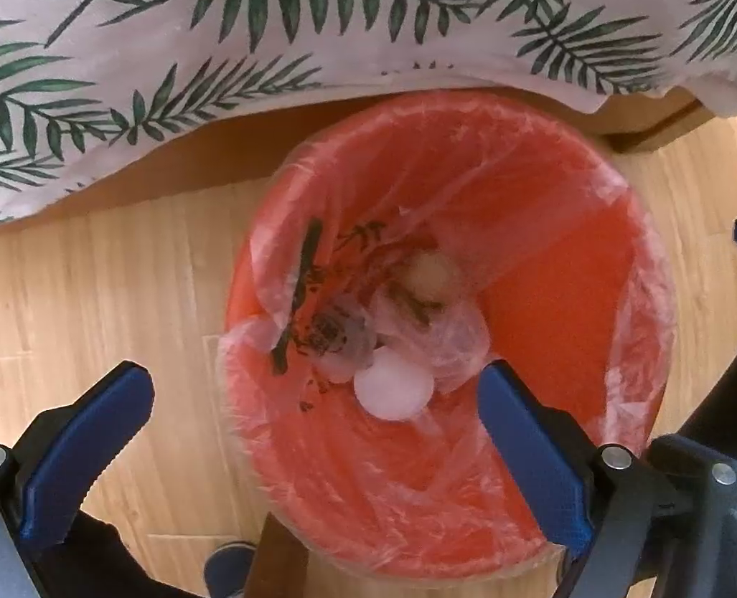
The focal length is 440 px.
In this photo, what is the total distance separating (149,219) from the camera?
1.622 ft

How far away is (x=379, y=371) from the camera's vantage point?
1.437ft

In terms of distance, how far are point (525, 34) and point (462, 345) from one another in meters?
0.32

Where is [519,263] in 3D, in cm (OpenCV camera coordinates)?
(13.7, -2.9, 38.4)

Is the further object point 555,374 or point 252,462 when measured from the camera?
point 555,374

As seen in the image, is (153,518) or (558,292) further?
(153,518)

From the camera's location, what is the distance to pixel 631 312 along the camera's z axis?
284 mm

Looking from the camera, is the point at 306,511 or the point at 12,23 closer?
the point at 12,23

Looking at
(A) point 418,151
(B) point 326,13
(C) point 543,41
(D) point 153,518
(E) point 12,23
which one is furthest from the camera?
(D) point 153,518

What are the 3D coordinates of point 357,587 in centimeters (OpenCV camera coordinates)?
(0.0, 39.5, 51.0)

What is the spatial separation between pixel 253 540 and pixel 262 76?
1.777 feet

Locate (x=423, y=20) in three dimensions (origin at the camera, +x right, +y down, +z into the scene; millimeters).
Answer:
(26, -111, 153)

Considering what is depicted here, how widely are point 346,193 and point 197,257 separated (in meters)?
0.29

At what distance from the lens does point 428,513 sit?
10.98 inches

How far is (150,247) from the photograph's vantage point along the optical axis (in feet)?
1.63

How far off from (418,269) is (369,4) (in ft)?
1.00

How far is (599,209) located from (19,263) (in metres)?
0.68

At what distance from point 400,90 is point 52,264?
518 millimetres

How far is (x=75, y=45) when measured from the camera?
0.10 meters

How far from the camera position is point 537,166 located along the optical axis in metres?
0.27

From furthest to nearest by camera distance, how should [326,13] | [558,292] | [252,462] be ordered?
1. [558,292]
2. [252,462]
3. [326,13]

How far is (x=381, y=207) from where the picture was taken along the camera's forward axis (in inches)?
12.91

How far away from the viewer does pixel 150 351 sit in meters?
0.50
